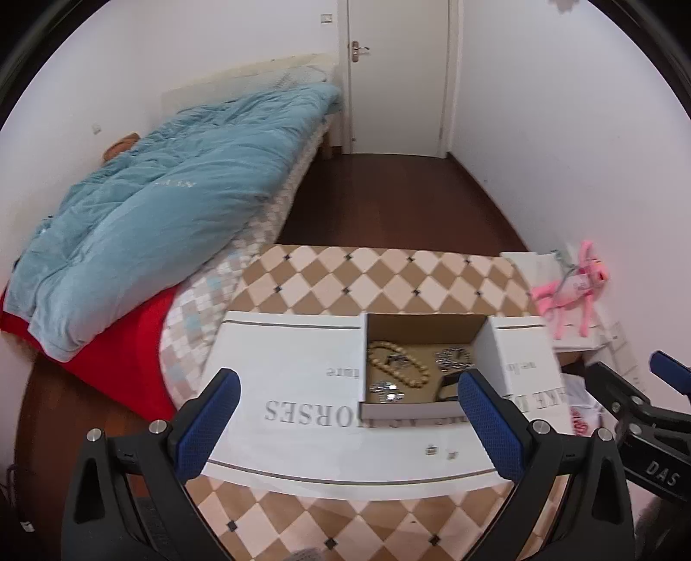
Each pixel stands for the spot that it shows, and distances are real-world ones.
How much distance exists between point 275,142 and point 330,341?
1.937 ft

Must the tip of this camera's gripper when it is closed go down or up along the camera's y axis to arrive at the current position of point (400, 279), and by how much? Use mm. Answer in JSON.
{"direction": "up", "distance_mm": 59}

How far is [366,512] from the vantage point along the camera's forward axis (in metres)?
0.228

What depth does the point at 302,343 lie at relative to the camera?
1.269ft

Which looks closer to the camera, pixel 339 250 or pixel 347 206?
pixel 339 250

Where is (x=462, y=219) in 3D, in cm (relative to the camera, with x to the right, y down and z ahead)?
(67.6, -43.2, 141.3)

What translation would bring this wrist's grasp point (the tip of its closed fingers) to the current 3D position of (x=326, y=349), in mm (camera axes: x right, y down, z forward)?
(-31, 47, 250)

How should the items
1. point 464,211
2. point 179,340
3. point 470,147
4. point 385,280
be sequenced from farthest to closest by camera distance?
point 470,147 > point 464,211 > point 385,280 > point 179,340

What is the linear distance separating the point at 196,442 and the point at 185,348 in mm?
359

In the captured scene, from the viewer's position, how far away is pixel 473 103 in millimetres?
1386

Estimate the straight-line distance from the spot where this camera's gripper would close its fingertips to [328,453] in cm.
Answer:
22.0

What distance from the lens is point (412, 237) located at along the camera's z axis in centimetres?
129.0

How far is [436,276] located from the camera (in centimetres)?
47.4

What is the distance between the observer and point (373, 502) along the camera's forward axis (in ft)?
0.773

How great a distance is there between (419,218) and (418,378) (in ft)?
4.036

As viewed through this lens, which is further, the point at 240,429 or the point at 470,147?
the point at 470,147

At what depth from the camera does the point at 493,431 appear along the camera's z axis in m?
0.073

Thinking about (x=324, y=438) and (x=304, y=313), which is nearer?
(x=324, y=438)

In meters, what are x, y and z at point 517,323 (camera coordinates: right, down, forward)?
(0.301, 0.053, 0.398)

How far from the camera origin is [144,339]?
1.065ft

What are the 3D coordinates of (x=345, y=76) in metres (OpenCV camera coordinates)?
(-0.015, -1.704, 1.569)

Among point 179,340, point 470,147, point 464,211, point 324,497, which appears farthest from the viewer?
point 470,147

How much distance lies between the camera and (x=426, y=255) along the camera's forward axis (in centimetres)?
51.3

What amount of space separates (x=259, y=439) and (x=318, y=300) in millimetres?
241

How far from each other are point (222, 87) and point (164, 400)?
2243 mm

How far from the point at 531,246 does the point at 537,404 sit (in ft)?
3.507

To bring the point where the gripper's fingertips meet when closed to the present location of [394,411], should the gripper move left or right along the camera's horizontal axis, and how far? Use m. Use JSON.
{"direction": "right", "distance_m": 0.054}
